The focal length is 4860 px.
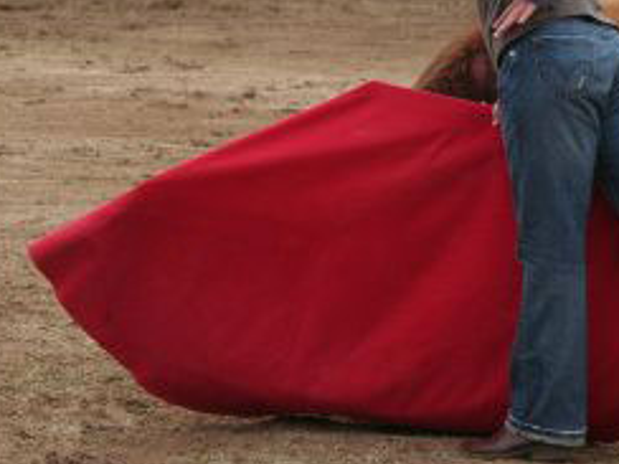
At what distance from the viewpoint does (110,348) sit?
1178 cm

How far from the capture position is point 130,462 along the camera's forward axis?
11.2 metres

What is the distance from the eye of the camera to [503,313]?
11646 millimetres

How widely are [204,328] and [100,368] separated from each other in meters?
1.25

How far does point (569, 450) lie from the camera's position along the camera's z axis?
11.4 metres

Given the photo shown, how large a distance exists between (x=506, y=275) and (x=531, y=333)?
1.40 feet

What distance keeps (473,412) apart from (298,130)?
81 cm

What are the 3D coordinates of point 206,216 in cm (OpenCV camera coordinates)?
(-25, -4, 1177)

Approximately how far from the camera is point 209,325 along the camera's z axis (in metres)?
11.8

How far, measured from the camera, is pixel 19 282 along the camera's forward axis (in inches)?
587

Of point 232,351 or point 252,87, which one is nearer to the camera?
point 232,351

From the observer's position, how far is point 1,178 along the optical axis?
18.1 metres

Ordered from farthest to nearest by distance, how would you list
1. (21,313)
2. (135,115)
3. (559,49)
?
1. (135,115)
2. (21,313)
3. (559,49)

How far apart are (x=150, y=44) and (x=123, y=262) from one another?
44.0 ft

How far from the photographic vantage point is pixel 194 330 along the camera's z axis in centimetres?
1178

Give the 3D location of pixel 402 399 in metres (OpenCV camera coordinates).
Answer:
(0.22, 0.40, 11.65)

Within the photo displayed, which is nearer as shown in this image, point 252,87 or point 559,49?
point 559,49

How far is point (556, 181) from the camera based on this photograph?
11.0 metres

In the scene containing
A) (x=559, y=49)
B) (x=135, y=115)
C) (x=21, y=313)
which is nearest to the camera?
(x=559, y=49)

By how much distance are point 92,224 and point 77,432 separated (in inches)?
19.9

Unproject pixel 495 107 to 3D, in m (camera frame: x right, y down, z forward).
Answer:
(0.44, -0.29, 11.47)

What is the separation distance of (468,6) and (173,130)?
9.16 m

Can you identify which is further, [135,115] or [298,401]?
[135,115]
